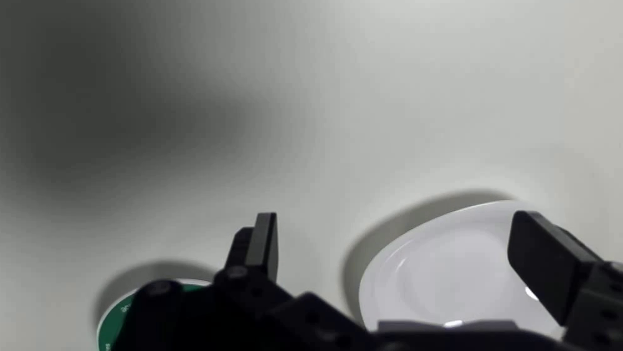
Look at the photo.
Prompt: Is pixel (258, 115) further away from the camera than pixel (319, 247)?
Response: No.

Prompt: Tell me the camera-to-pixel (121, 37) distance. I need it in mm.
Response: 332mm.

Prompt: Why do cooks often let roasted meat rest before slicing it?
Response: Resting helps the meat keep more of its juices when it is cut.

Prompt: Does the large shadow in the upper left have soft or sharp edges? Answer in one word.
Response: Soft

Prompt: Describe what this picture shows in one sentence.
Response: A black gripper is over a pale grey surface, with a shallow white dish at the lower right and part of a rounded green object with a pale rim at the lower left.

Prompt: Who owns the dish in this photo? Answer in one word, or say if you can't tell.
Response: Unknown

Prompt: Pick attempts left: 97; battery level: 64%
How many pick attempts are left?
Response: 97 pick attempts

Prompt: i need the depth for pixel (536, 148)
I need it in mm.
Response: 403mm.

